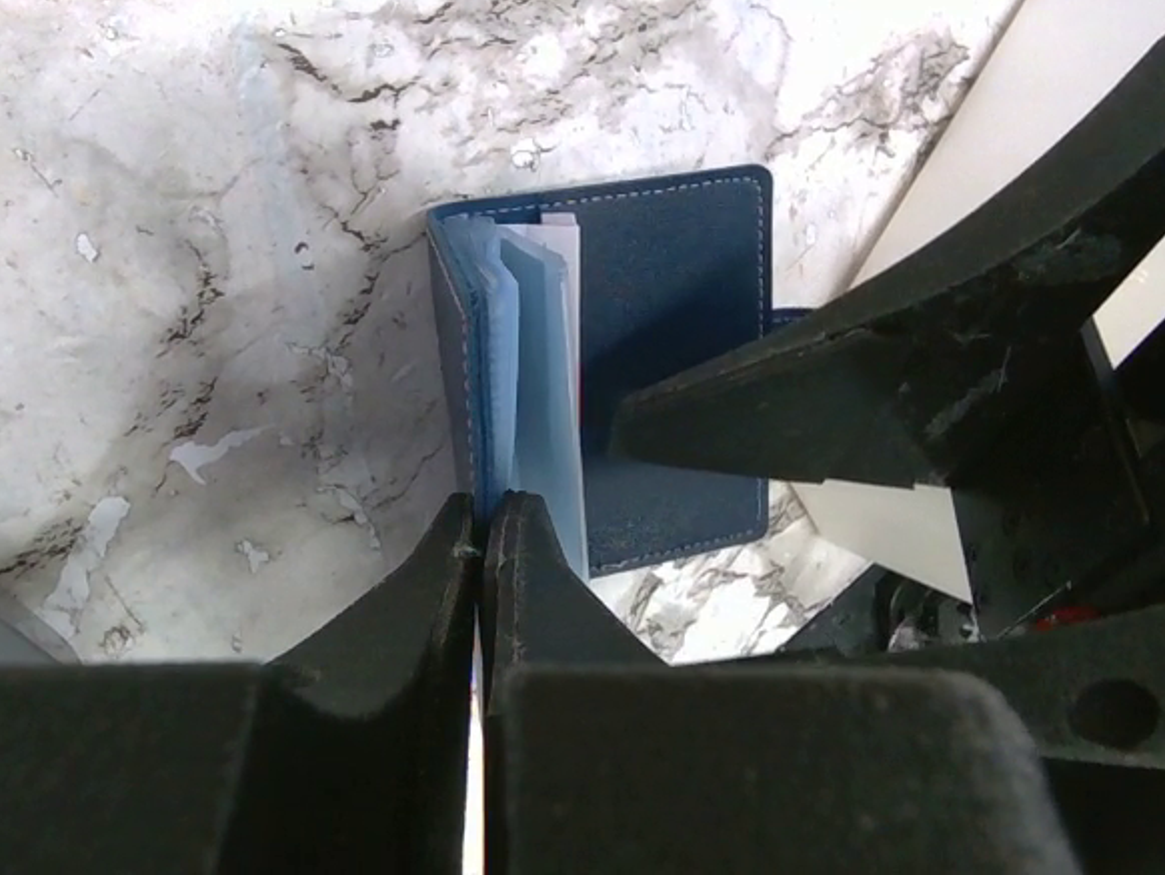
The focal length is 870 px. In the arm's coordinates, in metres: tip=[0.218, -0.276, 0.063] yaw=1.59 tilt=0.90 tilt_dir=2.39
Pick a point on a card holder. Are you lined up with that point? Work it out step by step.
Card holder: pixel (675, 255)
Spot straight below the gripper: (333, 439)
Error right in the picture ≈ 0.066 m
Error up in the picture ≈ 0.038 m
Picture right, in the arm's axes = (cos(yaw), sin(yaw)) = (cos(1.59), sin(1.59)) = (-0.019, 1.000)
Picture up, in the arm's axes = (-sin(yaw), cos(yaw)) = (-1.000, -0.019)
Move = error right · picture right + error up · picture up = 0.066 · (-0.019, 1.000) + 0.038 · (-1.000, -0.019) = (-0.039, 0.065) m
New position = tip + move = (0.218, -0.276) + (-0.039, 0.065) = (0.179, -0.211) m
Distance to move = √((-0.039)² + 0.065²) = 0.076 m
Lined up (within 0.02 m)? 0.076 ≥ 0.02, so no
